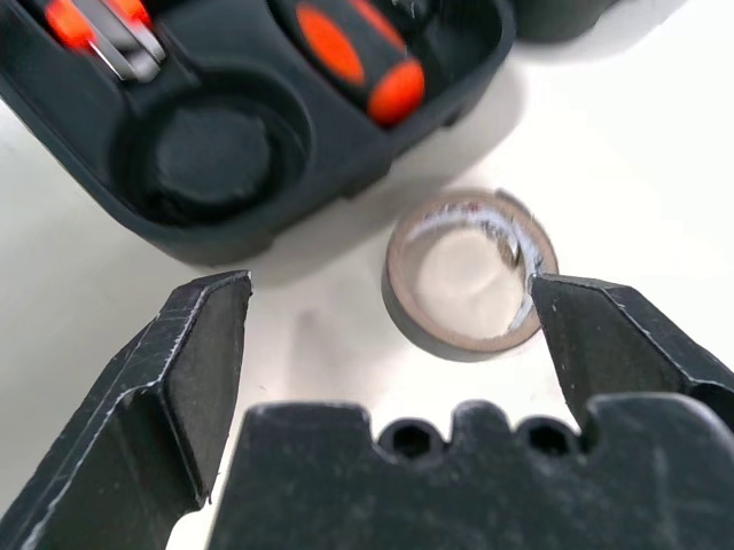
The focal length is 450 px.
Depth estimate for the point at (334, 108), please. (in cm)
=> Somewhere near 13.9cm.
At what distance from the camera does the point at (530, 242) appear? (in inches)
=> 5.6in from the camera.
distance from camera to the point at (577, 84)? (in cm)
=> 16.6cm, roughly.
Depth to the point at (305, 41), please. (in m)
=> Looks like 0.148m.
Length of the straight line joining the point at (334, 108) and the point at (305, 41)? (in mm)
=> About 28mm, straight-line.
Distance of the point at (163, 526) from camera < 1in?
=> Nope
